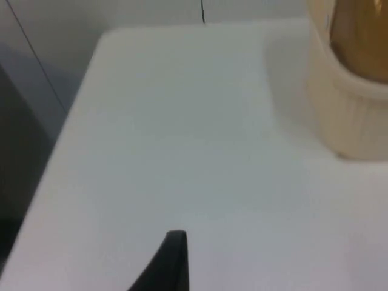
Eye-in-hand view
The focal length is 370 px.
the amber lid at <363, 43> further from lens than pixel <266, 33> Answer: No.
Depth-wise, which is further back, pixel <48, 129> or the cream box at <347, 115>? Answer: Pixel <48, 129>.
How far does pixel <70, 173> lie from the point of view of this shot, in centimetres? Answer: 53.4 centimetres.
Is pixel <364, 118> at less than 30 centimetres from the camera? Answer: No.
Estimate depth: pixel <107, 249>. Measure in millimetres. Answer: 447 millimetres.
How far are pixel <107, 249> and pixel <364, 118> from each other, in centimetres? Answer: 33.9 centimetres.
